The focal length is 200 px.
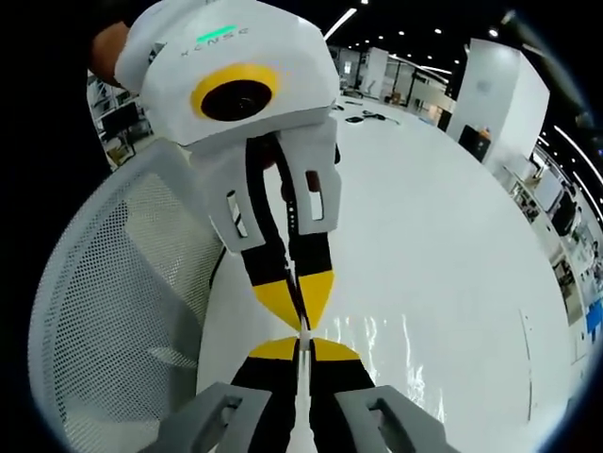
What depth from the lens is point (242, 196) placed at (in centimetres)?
10.7

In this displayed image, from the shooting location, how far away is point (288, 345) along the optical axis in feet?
0.317

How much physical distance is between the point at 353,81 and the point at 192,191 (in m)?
6.683

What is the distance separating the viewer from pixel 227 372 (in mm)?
164

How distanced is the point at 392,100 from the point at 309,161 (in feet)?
21.716

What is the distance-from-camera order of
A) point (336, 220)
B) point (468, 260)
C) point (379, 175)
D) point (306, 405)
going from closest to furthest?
point (336, 220) < point (306, 405) < point (468, 260) < point (379, 175)

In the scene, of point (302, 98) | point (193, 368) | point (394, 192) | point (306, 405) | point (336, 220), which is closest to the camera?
point (302, 98)

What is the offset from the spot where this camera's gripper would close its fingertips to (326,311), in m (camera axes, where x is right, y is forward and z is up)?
(0.017, 0.091, -0.023)

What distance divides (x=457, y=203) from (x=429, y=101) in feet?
19.773

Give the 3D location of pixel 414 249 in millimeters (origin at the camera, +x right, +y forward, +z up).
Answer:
(183, 290, -10)

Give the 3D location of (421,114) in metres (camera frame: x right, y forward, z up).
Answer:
(3.459, 4.102, 3.724)

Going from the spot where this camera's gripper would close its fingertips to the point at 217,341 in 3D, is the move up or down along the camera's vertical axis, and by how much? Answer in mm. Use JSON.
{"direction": "down", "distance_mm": 49}

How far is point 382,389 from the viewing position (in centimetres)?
5.5

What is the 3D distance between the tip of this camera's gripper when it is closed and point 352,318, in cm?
10.4

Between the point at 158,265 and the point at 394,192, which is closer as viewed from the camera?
the point at 158,265

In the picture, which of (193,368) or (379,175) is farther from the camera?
(379,175)

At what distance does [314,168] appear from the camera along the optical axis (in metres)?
0.103

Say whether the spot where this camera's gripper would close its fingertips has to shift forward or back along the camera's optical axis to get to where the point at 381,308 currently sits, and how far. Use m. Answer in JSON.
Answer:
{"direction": "forward", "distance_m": 0.097}

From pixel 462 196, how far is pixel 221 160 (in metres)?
0.627

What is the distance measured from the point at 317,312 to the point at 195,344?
164mm

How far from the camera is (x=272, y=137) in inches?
3.97

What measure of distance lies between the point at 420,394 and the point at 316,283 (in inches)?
7.93

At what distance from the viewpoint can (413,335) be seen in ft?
0.663

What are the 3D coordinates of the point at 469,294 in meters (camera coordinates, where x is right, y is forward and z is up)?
(0.282, 0.240, -0.086)

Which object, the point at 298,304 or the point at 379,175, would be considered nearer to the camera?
the point at 298,304

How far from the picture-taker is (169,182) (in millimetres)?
208

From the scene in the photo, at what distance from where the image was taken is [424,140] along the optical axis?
737 millimetres
